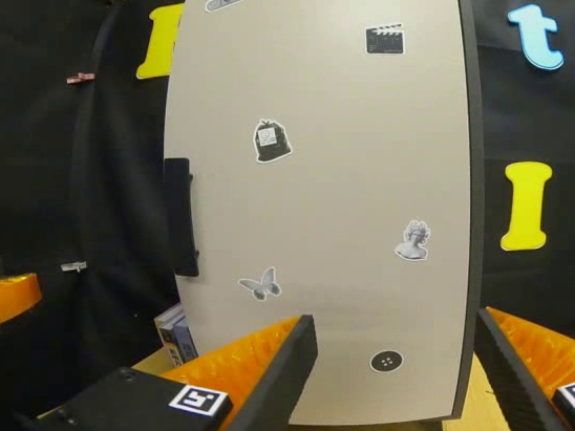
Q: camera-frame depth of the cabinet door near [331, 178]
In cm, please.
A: Maybe 36.1 cm.
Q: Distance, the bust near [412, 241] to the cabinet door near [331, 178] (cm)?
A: About 12.1 cm apart.
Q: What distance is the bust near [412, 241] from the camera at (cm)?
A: Depth: 35.3 cm.
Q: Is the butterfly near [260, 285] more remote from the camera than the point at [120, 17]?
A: No.
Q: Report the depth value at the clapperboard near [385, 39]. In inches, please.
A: 12.4 in from the camera.
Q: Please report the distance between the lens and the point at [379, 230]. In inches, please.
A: Its depth is about 14.2 in.
